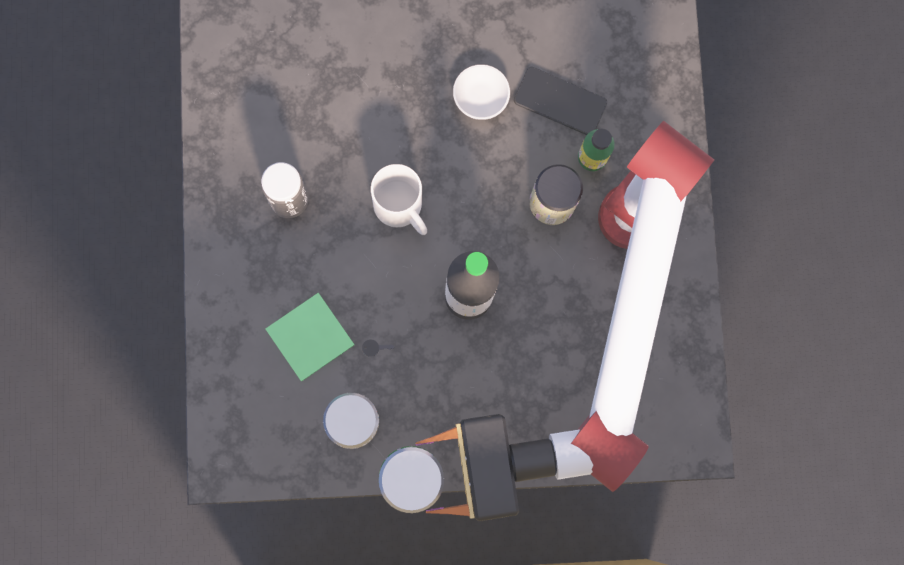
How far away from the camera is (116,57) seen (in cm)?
312.3

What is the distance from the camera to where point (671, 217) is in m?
1.715

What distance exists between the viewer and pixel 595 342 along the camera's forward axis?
2096 millimetres

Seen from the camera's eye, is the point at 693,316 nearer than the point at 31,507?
Yes

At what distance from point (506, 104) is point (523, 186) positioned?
0.136 meters

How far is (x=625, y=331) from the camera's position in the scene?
1.719 metres

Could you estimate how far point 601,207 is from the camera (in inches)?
82.69

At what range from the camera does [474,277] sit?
1840 millimetres

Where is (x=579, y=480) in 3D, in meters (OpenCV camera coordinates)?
(0.199, 0.310, 2.061)

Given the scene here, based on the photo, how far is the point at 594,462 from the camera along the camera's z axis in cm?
171.8

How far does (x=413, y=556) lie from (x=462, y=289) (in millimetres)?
1223

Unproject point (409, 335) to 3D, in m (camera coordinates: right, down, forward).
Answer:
(-0.068, 0.083, 2.091)

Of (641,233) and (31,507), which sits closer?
(641,233)

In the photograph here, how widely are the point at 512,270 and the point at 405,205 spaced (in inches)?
7.90

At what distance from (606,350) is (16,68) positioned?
1.937m

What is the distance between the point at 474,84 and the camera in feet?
7.074

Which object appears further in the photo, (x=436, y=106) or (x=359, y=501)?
(x=359, y=501)

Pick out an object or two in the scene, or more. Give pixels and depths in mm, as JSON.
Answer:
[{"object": "can", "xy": [351, 420], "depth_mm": 2032}]
